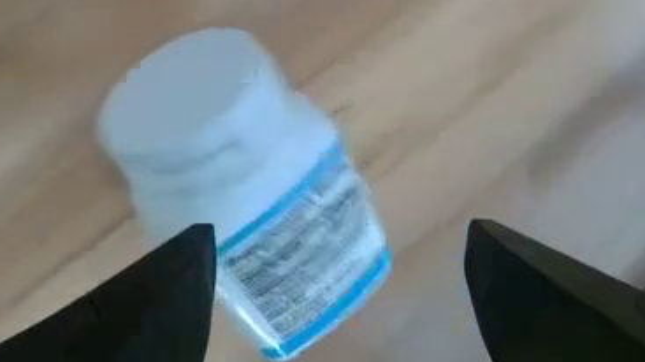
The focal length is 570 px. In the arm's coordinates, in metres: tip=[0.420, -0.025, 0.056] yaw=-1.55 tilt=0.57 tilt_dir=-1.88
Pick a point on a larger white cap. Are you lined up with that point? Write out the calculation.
Larger white cap: pixel (201, 99)
Where the gripper would land: (276, 184)
Gap right in the picture ≈ -0.011 m
Gap up in the picture ≈ 0.017 m
Picture right, in the arm's axes = (cos(yaw), sin(yaw)) = (cos(-1.55), sin(-1.55)) = (0.021, -1.000)
Picture up, in the arm's axes = (-sin(yaw), cos(yaw)) = (1.000, 0.021)
Move = gap right * picture right + gap up * picture up = -0.011 * (0.021, -1.000) + 0.017 * (1.000, 0.021) = (0.017, 0.011) m
Target = tip + move = (0.420, -0.025) + (0.017, 0.011) = (0.437, -0.014) m
Distance to move = sqrt(0.017^2 + 0.011^2) = 0.02025 m
Lined up (within 0.02 m)? 0.02025 >= 0.02, so no
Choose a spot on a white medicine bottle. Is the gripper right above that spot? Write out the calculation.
White medicine bottle: pixel (224, 146)
Where the gripper would land: (276, 184)
Gap right in the picture ≈ -0.011 m
Gap up in the picture ≈ 0.011 m
Picture right, in the arm's axes = (cos(yaw), sin(yaw)) = (cos(-1.55), sin(-1.55)) = (0.021, -1.000)
Picture up, in the arm's axes = (-sin(yaw), cos(yaw)) = (1.000, 0.021)
Move = gap right * picture right + gap up * picture up = -0.011 * (0.021, -1.000) + 0.011 * (1.000, 0.021) = (0.011, 0.011) m
Target = tip + move = (0.420, -0.025) + (0.011, 0.011) = (0.431, -0.014) m
Distance to move = sqrt(0.011^2 + 0.011^2) = 0.016 m
Lined up (within 0.02 m)? 0.016 < 0.02, so yes
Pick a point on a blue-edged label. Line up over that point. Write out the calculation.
Blue-edged label: pixel (306, 259)
Where the gripper would land: (276, 184)
Gap right in the picture ≈ 0.007 m
Gap up in the picture ≈ -0.023 m
Picture right, in the arm's axes = (cos(yaw), sin(yaw)) = (cos(-1.55), sin(-1.55)) = (0.021, -1.000)
Picture up, in the arm's axes = (-sin(yaw), cos(yaw)) = (1.000, 0.021)
Move = gap right * picture right + gap up * picture up = 0.007 * (0.021, -1.000) + (-0.023) * (1.000, 0.021) = (-0.023, -0.007) m
Target = tip + move = (0.420, -0.025) + (-0.023, -0.007) = (0.397, -0.032) m
Distance to move = sqrt((-0.023)^2 + (-0.007)^2) = 0.024 m
Already lined up (within 0.02 m)? 0.024 >= 0.02, so no
